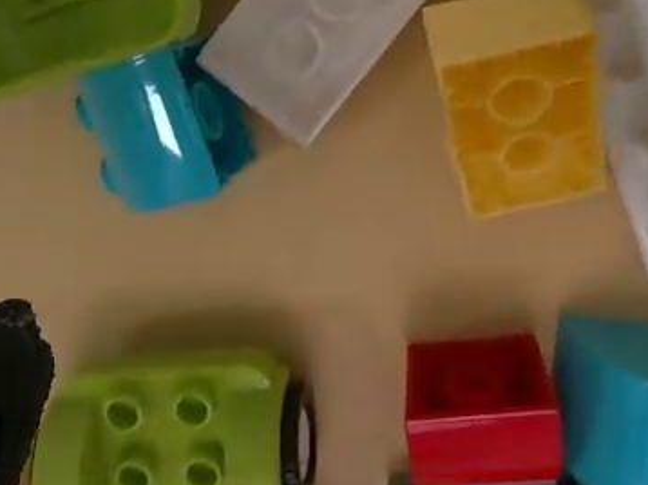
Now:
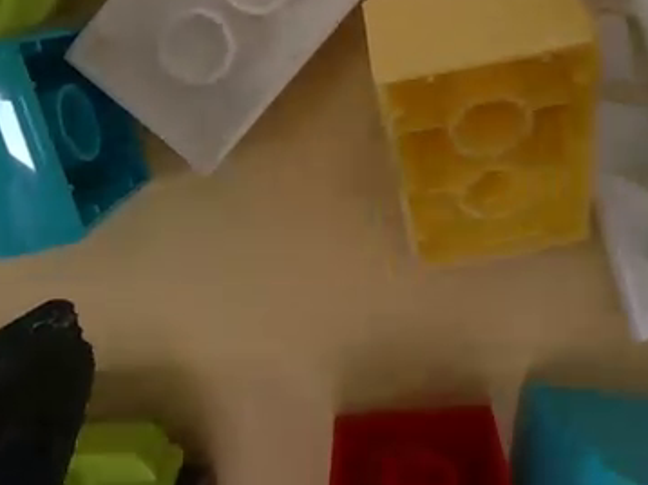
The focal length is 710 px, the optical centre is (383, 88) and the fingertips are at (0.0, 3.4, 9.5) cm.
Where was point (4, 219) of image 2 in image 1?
[155, 182]
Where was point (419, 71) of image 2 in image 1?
[465, 59]
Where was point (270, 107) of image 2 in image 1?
[353, 93]
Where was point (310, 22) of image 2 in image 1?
[381, 26]
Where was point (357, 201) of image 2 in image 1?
[424, 165]
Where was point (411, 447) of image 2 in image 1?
[471, 362]
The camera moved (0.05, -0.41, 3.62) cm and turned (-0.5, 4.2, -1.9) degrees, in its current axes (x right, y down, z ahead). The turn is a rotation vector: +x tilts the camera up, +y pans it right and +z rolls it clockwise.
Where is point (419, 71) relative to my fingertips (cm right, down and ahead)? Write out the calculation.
Same point in image 1: (465, 59)
Lens distortion: small
Corrected for the turn = (465, 59) rotated by (0.5, -4.2, 1.9) degrees = (414, 55)
Parallax in y = 55 - 71 = -16 px
Pixels from centre = 55 - 88 = -33 px
Depth = (focal length * move down - pixels from centre * move ahead) / parallax = (710 * (-0.41) - (-33) * 3.62) / (-16) = (-291.1 - (-119.46)) / (-16) = -171.64 / (-16) = 10.7 cm
Right of the camera = (x - centre x) * depth / focal length = (419 - 383) * 10.7 / 710 = 0.5 cm
Down from the camera = (y - centre y) * depth / focal length = (71 - 88) * 10.7 / 710 = -0.3 cm
From the fingertips = (right, down, depth) - fingertips = (0.5, -0.3, 10.7) - (0.0, 3.4, 9.5) = (0.5, -3.7, 1.2) cm
Would the fingertips close on that exact spot? no
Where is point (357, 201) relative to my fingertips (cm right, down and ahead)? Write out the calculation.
Same point in image 1: (424, 165)
Lens distortion: small
Corrected for the turn = (424, 165) rotated by (0.5, -4.2, 1.9) degrees = (369, 159)
Parallax in y = 159 - 201 = -42 px
Pixels from centre = 159 - 88 = 71 px
Depth = (focal length * move down - pixels from centre * move ahead) / parallax = (710 * (-0.41) - 71 * 3.62) / (-42) = (-291.1 - 257.02) / (-42) = -548.12 / (-42) = 13.1 cm
Right of the camera = (x - centre x) * depth / focal length = (357 - 383) * 13.1 / 710 = -0.5 cm
Down from the camera = (y - centre y) * depth / focal length = (201 - 88) * 13.1 / 710 = 2.1 cm
From the fingertips = (right, down, depth) - fingertips = (-0.5, 2.1, 13.1) - (0.0, 3.4, 9.5) = (-0.5, -1.3, 3.6) cm
Would the fingertips close on that exact spot? no
